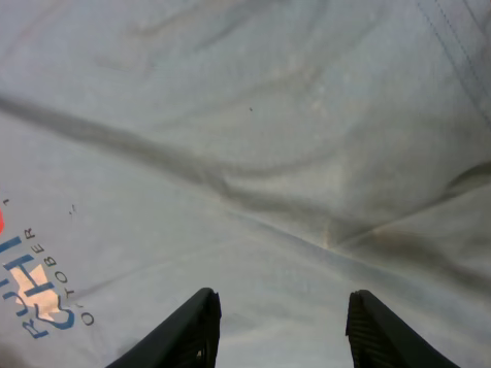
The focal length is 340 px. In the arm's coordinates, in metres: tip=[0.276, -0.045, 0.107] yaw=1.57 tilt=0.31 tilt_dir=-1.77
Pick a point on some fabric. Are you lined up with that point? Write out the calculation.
Fabric: at (282, 153)
Spot straight below the gripper: (343, 176)
Gap right in the image ≈ -0.038 m
Gap up in the image ≈ 0.011 m
Image right, in the arm's axes = (cos(yaw), sin(yaw)) = (cos(1.57), sin(1.57)) = (0.001, 1.000)
Image up, in the arm's axes = (-sin(yaw), cos(yaw)) = (-1.000, 0.001)
Move = gap right × image right + gap up × image up = -0.038 × (0.001, 1.000) + 0.011 × (-1.000, 0.001) = (-0.011, -0.038) m
Goal = tip + move = (0.276, -0.045) + (-0.011, -0.038) = (0.265, -0.083) m
Distance to move = √((-0.011)² + (-0.038)²) = 0.040 m
Lined up (within 0.02 m)? 0.040 ≥ 0.02, so no
